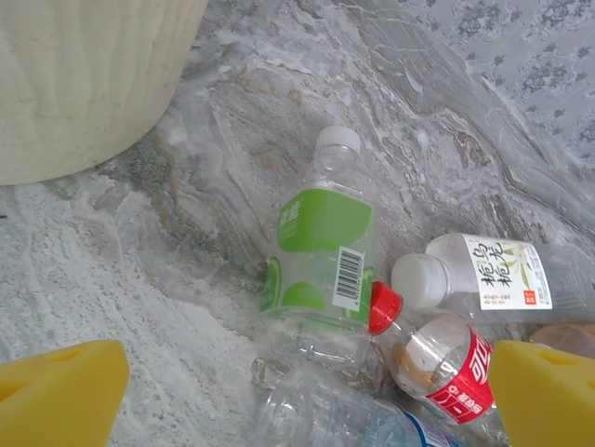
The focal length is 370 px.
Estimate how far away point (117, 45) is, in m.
0.13
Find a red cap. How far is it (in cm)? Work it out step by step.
Pixel: (387, 303)
Opposite edges: (384, 330), (387, 286)
Apparent span = √((387 - 384)² + (330 - 286)²) = 44 px
True span ≈ 2.7 cm
Depth = focal length × true span / apparent span = 370 × 2.7 / 44 = 22.7 cm
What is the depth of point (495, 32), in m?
0.43
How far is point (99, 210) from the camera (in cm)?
21.2
